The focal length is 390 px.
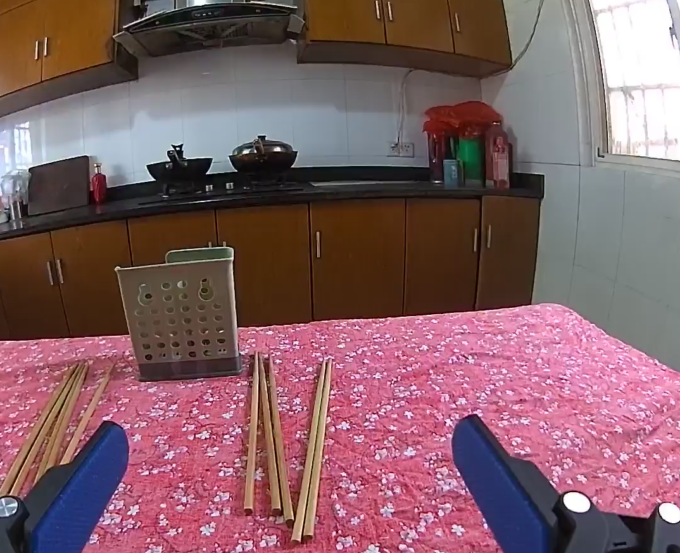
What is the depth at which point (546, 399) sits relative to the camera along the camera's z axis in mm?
384

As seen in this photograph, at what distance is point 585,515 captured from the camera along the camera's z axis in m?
0.057

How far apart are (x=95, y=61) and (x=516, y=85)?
2.152 meters

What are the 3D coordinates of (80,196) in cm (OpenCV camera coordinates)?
(-140.6, -48.0, 178.6)

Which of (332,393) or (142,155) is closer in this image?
(332,393)

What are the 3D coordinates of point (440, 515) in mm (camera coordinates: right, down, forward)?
(80, 173, 243)

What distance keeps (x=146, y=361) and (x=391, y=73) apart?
216.3 cm

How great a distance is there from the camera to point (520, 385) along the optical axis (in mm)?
416

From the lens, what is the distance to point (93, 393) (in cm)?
37.7

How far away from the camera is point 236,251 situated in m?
1.572

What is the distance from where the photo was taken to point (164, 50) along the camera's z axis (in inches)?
67.03

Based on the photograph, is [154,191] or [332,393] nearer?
[332,393]

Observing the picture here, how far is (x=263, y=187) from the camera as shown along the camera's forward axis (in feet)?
5.577

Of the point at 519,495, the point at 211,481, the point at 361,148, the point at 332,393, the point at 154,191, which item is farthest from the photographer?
the point at 361,148

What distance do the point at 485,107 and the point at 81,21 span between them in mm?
2213

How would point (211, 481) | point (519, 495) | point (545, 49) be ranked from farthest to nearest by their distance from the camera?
point (545, 49) > point (211, 481) > point (519, 495)

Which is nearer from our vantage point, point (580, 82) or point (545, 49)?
point (580, 82)

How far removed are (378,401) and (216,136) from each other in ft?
6.332

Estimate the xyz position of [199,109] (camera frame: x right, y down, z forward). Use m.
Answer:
(-0.737, -0.926, 1.902)

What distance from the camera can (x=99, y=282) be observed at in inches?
57.81

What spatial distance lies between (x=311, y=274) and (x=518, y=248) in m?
1.053

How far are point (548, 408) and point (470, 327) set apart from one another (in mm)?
237

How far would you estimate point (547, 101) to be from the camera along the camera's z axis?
5.311 ft
